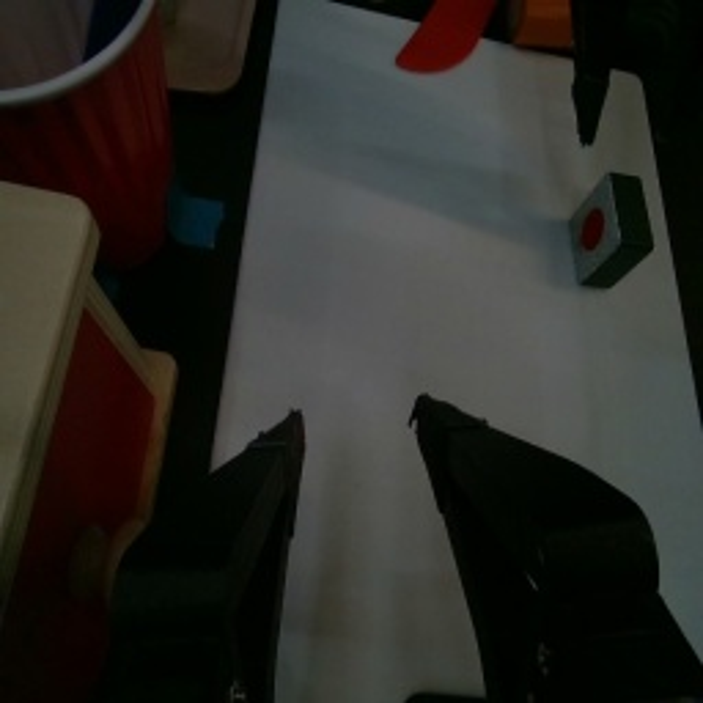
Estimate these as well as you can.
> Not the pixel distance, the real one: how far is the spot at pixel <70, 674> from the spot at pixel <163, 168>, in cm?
Just about 14.9 centimeters.
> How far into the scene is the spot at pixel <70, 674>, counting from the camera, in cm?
13.1 centimeters from the camera.
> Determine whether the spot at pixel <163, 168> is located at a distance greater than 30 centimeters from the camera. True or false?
False.
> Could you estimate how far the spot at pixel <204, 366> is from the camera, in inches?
The camera is 8.1 inches from the spot at pixel <204, 366>.
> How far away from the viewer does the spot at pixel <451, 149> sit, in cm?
It's roughly 25.8 centimeters from the lens.
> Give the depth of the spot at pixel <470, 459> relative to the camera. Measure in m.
Looks like 0.100 meters.
